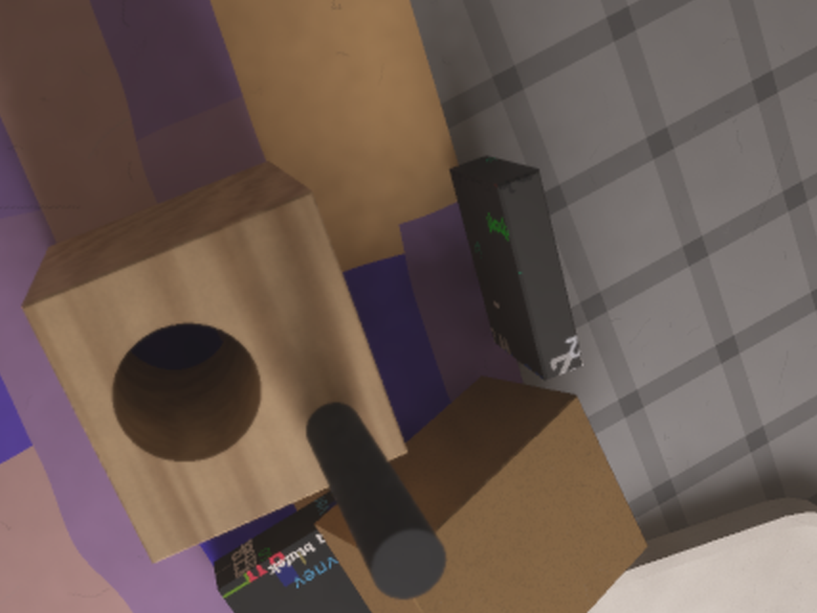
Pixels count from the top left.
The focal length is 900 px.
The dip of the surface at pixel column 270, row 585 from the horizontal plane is 0°.
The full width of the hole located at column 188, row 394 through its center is 0.033 meters.
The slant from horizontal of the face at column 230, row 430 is 90°.
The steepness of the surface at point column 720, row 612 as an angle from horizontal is 0°.
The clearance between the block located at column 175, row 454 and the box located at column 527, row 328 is 0.047 meters.
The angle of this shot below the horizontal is 68°.
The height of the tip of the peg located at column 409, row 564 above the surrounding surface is 0.061 meters.
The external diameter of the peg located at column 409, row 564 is 0.013 meters.
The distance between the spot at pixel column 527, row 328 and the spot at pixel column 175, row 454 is 0.103 meters.
